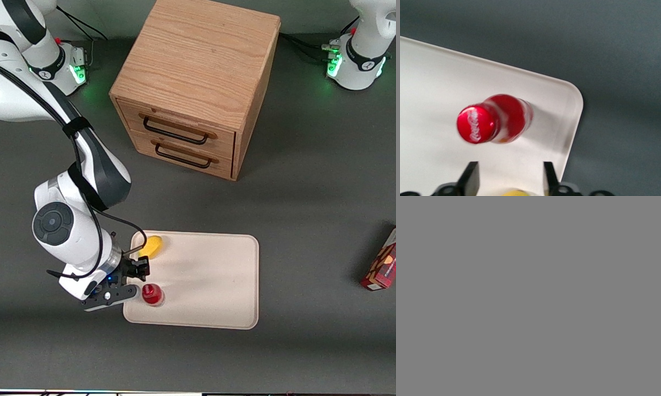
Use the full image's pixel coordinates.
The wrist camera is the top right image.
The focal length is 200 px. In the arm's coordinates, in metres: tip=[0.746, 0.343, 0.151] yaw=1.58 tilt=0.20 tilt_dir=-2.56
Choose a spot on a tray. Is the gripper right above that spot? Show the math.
Tray: pixel (408, 107)
Going straight down, the gripper lands at: (527, 140)
Gap right in the image ≈ -0.201 m
Gap up in the image ≈ 0.055 m
Image right, in the arm's axes = (cos(yaw), sin(yaw)) = (cos(1.58), sin(1.58)) = (-0.009, 1.000)
Image up, in the arm's axes = (-sin(yaw), cos(yaw)) = (-1.000, -0.009)
Move = gap right * image right + gap up * image up = -0.201 * (-0.009, 1.000) + 0.055 * (-1.000, -0.009) = (-0.053, -0.201) m
Target = tip + move = (0.746, 0.343) + (-0.053, -0.201) = (0.693, 0.142) m
Distance to move = sqrt((-0.053)^2 + (-0.201)^2) = 0.208 m
Lined up (within 0.02 m)? 0.208 >= 0.02, so no
